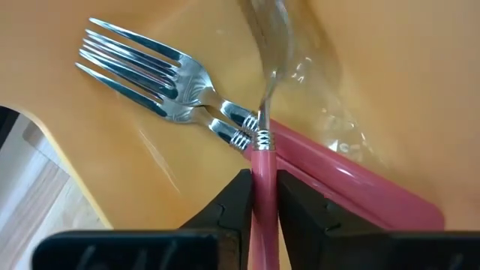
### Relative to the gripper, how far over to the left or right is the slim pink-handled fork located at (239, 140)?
For the slim pink-handled fork located at (239, 140): 1.1 cm to the left.

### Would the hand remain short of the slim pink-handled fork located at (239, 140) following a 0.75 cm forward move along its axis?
Yes.

